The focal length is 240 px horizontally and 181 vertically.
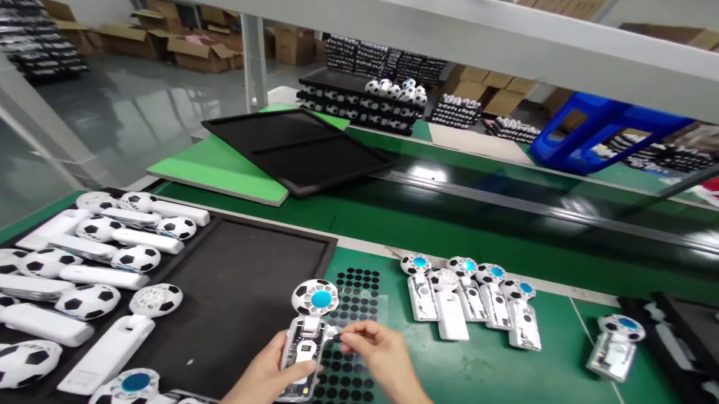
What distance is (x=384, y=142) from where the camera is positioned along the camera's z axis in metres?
1.273

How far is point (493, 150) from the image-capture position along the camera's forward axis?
1263 mm

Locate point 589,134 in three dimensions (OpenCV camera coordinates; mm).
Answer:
(999, -381, 1140)

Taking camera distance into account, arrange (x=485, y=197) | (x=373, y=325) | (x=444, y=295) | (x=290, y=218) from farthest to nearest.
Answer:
(x=485, y=197) → (x=290, y=218) → (x=444, y=295) → (x=373, y=325)

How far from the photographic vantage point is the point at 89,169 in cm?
46.9

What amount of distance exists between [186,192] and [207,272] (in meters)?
0.334

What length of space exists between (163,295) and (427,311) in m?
0.452

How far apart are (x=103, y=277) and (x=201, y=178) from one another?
358mm

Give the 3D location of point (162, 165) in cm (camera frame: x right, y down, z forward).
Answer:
(-53.3, -12.7, 63.6)

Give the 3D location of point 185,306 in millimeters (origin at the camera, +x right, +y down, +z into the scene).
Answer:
(-292, 232, 363)

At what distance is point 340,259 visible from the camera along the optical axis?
0.511m

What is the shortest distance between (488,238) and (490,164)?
679mm

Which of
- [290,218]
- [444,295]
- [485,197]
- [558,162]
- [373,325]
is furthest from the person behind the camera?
[558,162]

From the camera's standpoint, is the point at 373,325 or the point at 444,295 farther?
the point at 444,295

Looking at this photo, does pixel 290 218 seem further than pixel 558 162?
No

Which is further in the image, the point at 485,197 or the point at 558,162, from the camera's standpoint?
the point at 558,162

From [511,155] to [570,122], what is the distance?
2.519 metres

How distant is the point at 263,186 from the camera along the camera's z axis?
632 millimetres

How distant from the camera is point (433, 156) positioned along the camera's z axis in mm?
1325

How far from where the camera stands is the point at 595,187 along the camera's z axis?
3.952ft

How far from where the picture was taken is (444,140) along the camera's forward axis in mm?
1232

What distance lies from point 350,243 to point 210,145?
1.971 feet

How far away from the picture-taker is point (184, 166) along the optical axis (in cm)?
64.3
